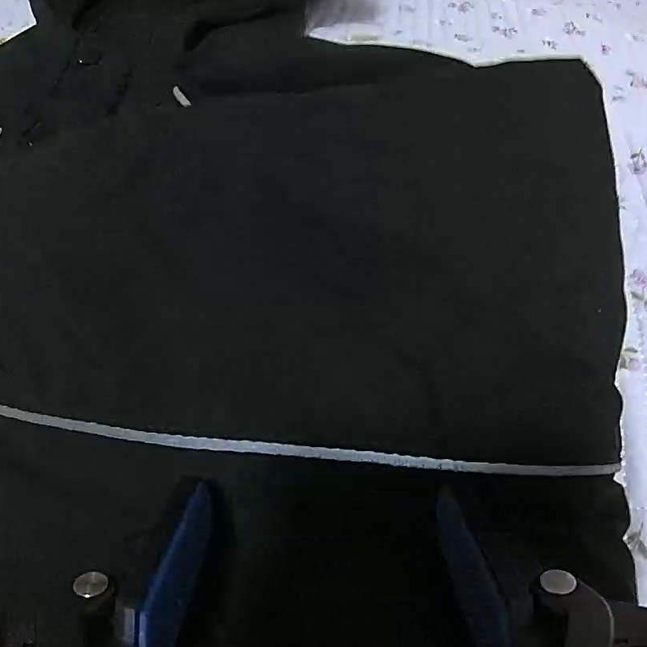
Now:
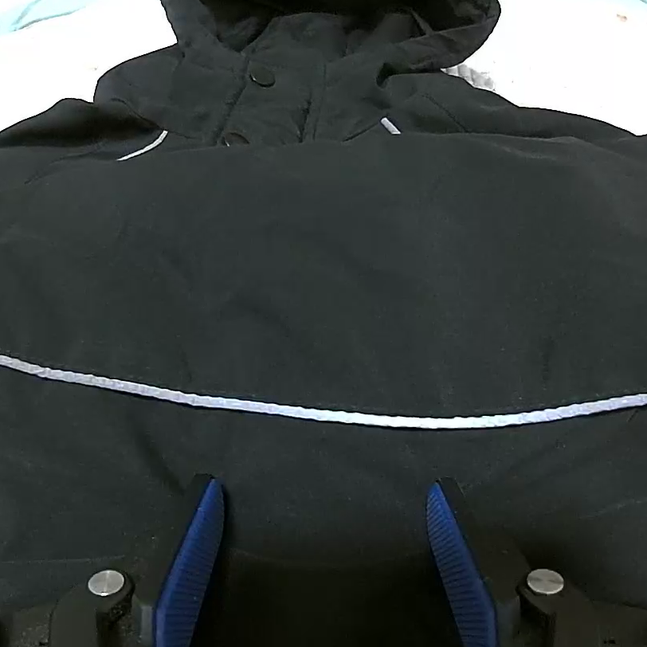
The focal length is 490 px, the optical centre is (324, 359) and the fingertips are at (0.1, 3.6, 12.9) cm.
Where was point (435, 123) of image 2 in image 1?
[224, 87]
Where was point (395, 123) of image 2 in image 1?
[185, 91]
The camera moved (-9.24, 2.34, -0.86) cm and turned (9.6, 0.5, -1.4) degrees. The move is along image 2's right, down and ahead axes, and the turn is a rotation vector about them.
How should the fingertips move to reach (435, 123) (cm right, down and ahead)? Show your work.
In image 1: (224, 87)
Lens distortion: too large to triangulate
Depth ≈ 21.9 cm
Right of the camera ≈ 5.5 cm
Down from the camera ≈ -11.7 cm
Offset = (right, down, depth) − fingertips = (5.5, -11.7, 21.9) − (0.1, 3.6, 12.9) = (5.4, -15.3, 9.0) cm
Between the fingers? no
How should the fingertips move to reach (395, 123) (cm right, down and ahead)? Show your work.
In image 1: (185, 91)
Lens distortion: too large to triangulate
Depth ≈ 22.4 cm
Right of the camera ≈ 3.6 cm
Down from the camera ≈ -11.9 cm
Offset = (right, down, depth) − fingertips = (3.6, -11.9, 22.4) − (0.1, 3.6, 12.9) = (3.5, -15.5, 9.5) cm
Between the fingers? no
